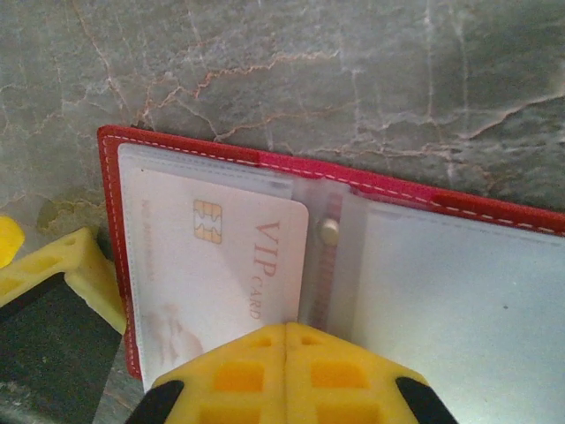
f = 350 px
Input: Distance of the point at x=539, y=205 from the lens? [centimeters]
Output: Roughly 6.4 cm from the viewpoint.
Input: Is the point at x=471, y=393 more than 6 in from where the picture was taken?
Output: no
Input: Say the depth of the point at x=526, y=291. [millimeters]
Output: Somewhere near 68 mm.
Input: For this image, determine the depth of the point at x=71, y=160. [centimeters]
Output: The point at x=71, y=160 sits about 13.2 cm away.
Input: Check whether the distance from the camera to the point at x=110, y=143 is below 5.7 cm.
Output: no
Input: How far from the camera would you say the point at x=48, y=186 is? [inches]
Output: 5.7 in.
